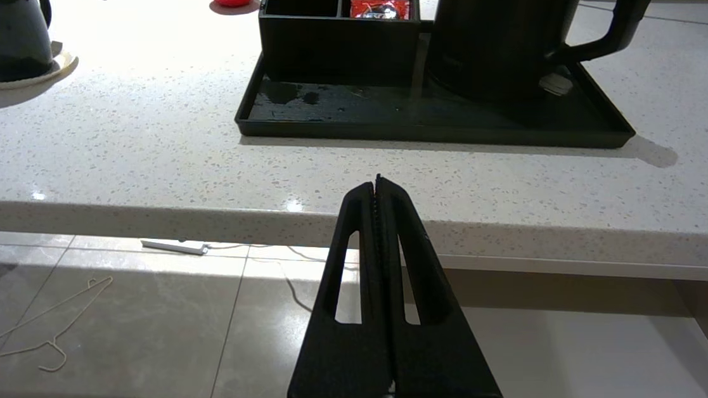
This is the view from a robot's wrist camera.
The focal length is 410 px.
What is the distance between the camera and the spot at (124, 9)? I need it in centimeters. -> ~53.0 cm.
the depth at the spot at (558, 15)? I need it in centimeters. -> ~36.3 cm.
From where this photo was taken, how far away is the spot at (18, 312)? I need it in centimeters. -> ~110.6 cm.
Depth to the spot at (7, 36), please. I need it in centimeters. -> ~39.2 cm.
